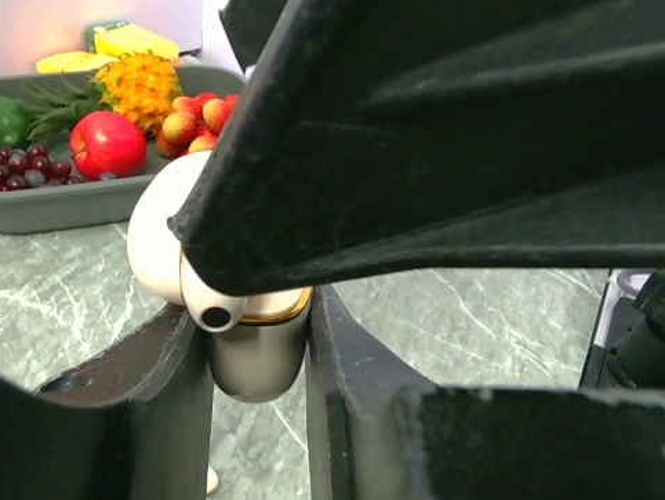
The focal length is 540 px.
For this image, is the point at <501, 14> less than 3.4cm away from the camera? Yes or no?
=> no
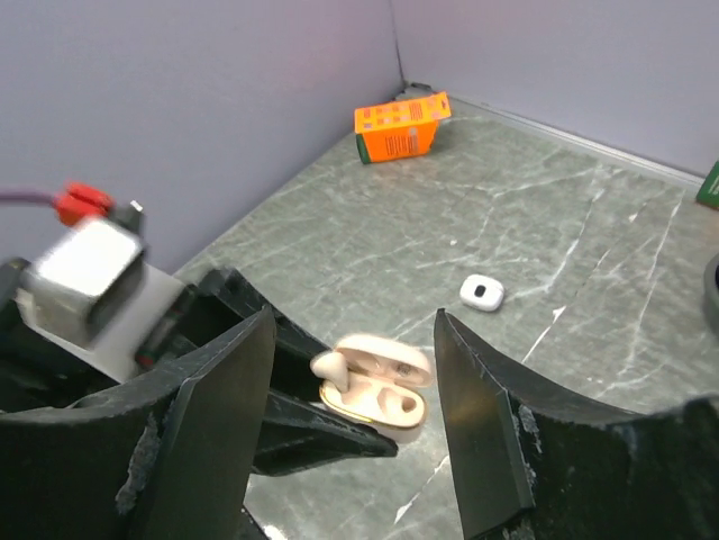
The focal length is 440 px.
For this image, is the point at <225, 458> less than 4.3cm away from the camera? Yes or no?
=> no
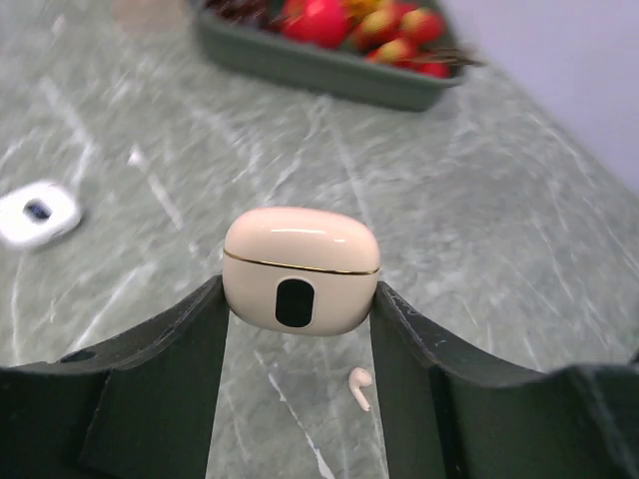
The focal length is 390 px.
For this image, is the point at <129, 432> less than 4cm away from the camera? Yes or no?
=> no
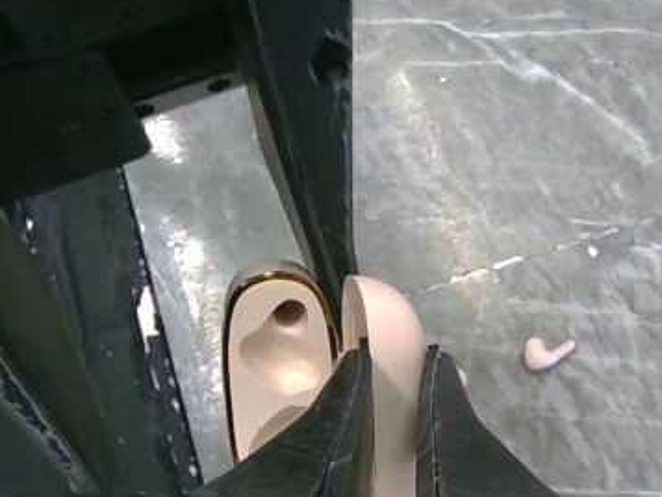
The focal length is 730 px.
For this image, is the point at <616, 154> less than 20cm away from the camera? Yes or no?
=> no
